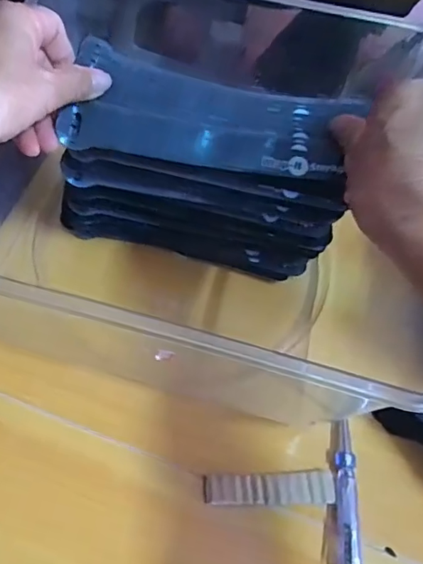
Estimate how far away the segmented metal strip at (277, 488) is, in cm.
33.1
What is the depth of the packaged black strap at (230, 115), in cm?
33.8
